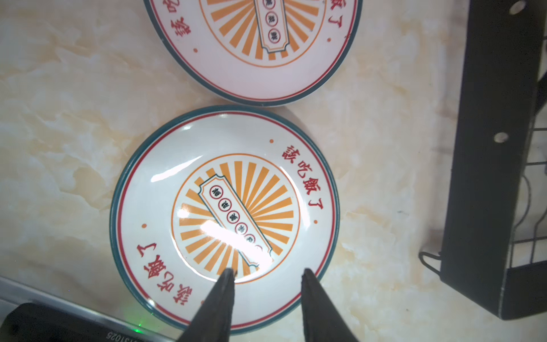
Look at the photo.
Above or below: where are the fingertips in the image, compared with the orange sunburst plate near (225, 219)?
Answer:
below
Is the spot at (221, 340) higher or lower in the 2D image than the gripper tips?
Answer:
lower
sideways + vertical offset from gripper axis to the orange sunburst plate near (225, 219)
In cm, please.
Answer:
left: 4.1 centimetres and down: 3.8 centimetres
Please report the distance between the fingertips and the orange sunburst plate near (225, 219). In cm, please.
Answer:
10.4 centimetres
